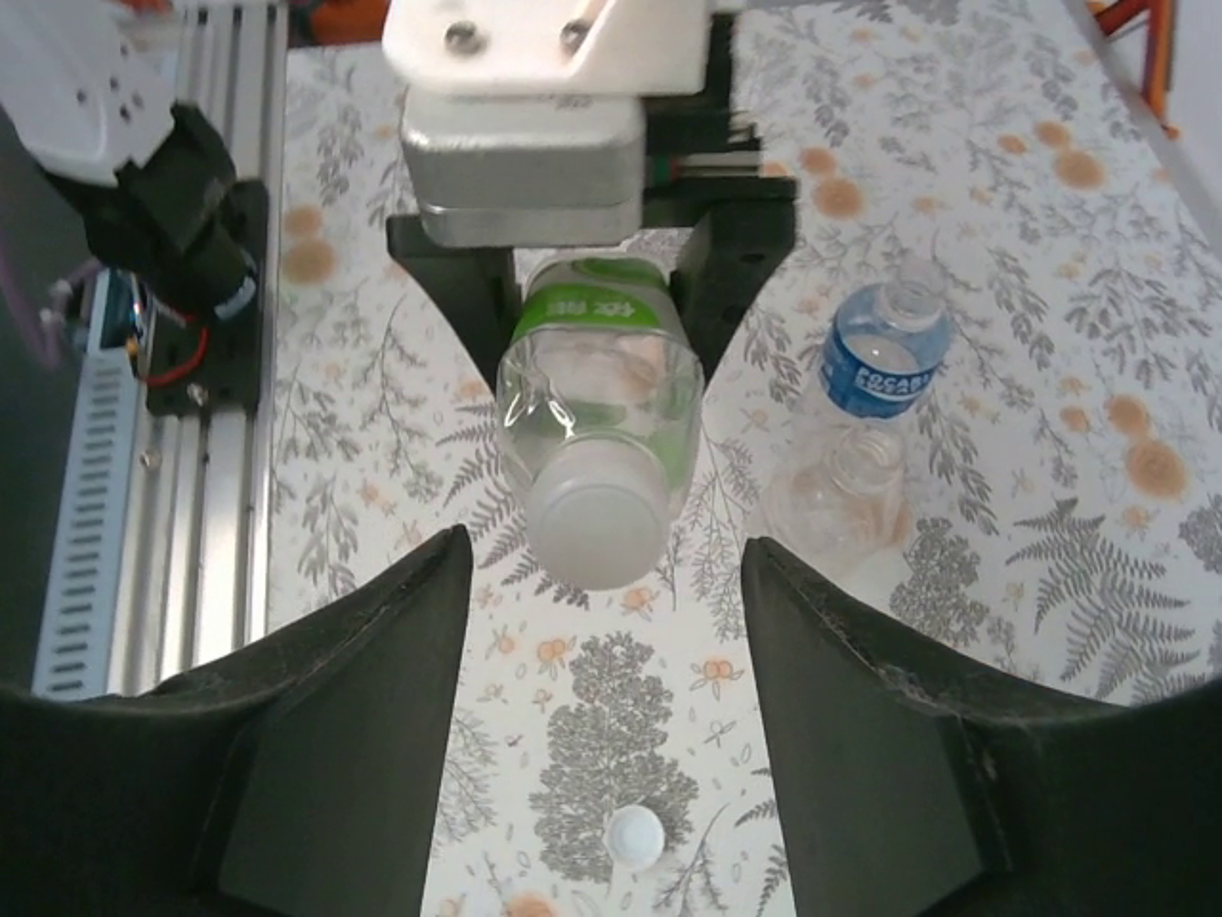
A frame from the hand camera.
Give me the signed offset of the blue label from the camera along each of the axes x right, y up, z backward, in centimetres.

(13.3, 3.5, -40.1)

